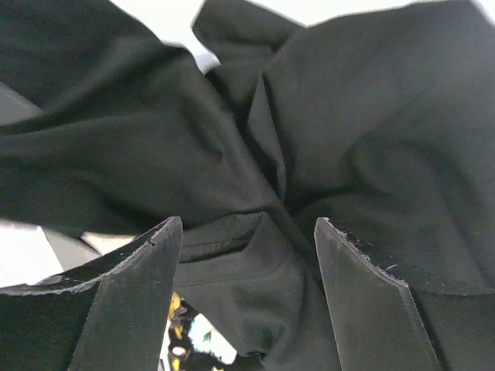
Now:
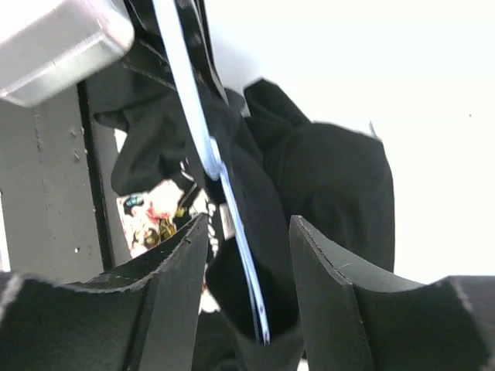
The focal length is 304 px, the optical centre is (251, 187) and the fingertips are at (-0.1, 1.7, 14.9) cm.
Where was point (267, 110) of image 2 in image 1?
[234, 44]
